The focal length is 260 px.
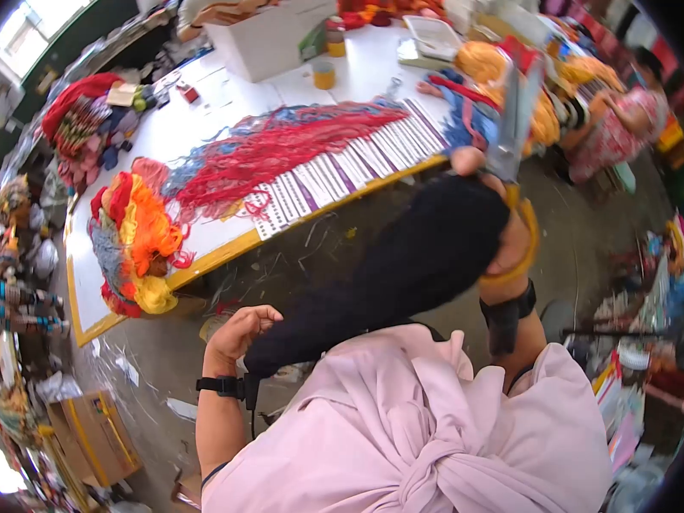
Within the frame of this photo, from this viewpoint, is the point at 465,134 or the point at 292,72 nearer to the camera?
the point at 465,134

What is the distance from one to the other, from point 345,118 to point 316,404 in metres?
0.800

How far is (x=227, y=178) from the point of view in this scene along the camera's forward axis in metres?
0.730

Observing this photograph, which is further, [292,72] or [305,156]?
[292,72]

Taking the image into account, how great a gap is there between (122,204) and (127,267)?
0.213 m

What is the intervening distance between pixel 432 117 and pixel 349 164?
357mm

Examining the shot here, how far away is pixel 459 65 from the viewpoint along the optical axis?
74.8 centimetres

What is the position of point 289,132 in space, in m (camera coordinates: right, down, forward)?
(-0.166, -0.399, 0.768)

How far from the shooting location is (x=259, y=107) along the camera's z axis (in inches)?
32.81

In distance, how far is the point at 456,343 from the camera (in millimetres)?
457

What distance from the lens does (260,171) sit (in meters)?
0.739

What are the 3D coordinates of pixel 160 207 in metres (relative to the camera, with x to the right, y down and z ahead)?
(-0.632, -0.175, 0.748)

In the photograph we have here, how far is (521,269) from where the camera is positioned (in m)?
0.203

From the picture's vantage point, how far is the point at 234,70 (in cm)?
85.6

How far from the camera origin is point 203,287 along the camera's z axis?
1357mm

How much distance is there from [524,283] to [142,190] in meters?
1.044

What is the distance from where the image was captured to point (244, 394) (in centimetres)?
39.4

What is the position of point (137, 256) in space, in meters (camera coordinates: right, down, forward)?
(-0.631, 0.000, 0.634)

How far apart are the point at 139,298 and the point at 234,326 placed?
1.782ft

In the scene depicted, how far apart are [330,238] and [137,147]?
1.086 metres
